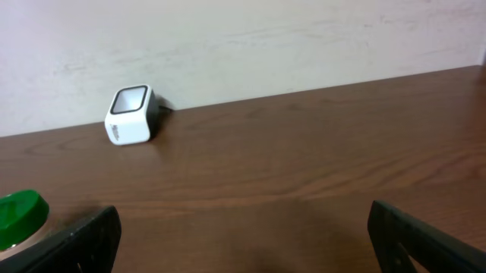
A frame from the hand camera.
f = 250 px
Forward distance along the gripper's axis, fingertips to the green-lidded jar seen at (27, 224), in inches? Approx. 4.4 in.
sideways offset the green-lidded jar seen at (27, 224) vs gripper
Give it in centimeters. Left 21.4 cm.
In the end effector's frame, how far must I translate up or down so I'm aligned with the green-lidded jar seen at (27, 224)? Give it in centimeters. Down 11.2 cm.
